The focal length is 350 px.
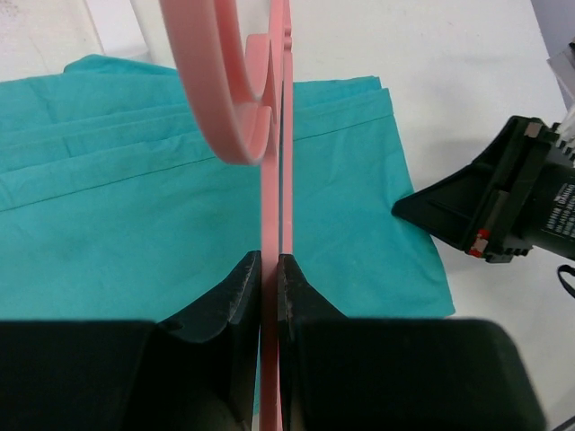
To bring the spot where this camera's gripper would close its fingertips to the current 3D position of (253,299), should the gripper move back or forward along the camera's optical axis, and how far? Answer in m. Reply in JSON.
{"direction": "back", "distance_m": 0.040}

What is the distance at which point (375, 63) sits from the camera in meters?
0.350

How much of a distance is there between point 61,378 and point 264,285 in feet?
0.317

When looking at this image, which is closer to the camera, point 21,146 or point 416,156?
point 21,146

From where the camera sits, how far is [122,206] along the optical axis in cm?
21.8

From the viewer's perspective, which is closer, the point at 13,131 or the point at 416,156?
the point at 13,131

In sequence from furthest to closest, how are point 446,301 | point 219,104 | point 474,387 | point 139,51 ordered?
point 446,301
point 139,51
point 219,104
point 474,387

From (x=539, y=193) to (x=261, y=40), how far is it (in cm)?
21.6

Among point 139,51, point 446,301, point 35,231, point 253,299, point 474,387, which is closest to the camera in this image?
point 474,387

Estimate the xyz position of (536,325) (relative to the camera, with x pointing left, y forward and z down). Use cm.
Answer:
(-26.6, 36.5, 11.0)

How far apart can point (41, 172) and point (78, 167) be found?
0.019 meters

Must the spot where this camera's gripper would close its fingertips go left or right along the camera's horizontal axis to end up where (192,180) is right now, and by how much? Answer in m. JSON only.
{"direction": "left", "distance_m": 0.057}

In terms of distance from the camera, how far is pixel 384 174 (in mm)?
313

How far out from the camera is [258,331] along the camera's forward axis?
0.376 feet

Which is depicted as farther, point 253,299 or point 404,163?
point 404,163

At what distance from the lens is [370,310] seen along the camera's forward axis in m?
0.283

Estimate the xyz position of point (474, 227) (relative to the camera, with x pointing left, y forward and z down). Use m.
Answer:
(-0.134, 0.245, 0.005)

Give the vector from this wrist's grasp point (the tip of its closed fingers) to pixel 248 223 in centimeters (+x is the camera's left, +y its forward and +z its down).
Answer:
(2.0, 10.5, -1.6)

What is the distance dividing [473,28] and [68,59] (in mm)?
441

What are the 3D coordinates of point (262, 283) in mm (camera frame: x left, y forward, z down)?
(8, 127, 22)

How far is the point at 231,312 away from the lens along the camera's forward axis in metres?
0.085

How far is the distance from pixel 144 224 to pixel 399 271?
0.682 feet

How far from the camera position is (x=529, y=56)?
18.06 inches

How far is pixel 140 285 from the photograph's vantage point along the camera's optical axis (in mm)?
218

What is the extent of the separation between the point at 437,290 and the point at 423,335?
0.312 m

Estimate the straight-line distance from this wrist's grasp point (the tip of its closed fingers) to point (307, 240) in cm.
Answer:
12.5

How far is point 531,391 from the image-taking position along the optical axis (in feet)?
0.099
